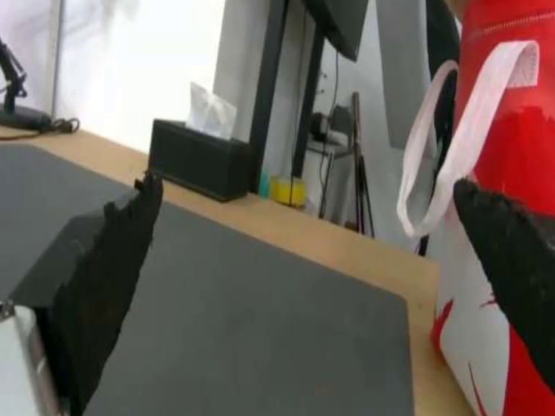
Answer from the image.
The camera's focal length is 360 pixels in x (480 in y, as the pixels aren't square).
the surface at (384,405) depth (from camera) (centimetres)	34.0
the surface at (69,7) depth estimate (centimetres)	105.0
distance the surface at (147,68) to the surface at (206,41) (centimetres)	19.1
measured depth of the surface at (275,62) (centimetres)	99.5
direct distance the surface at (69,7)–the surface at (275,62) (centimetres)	63.0
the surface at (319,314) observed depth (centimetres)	45.5
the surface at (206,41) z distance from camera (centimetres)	91.0
